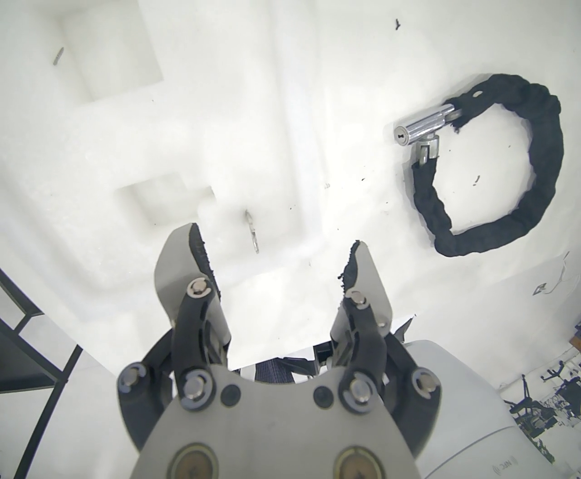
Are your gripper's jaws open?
Yes, your gripper's jaws are apart.

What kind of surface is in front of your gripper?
A white surface with moulded recesses.

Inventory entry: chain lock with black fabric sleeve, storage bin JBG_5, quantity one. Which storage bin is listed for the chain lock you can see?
Bin JBG_5

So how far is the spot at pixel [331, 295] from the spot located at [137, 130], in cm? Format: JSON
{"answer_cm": 25.2}

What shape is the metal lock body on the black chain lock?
The metal lock body is a cylinder.

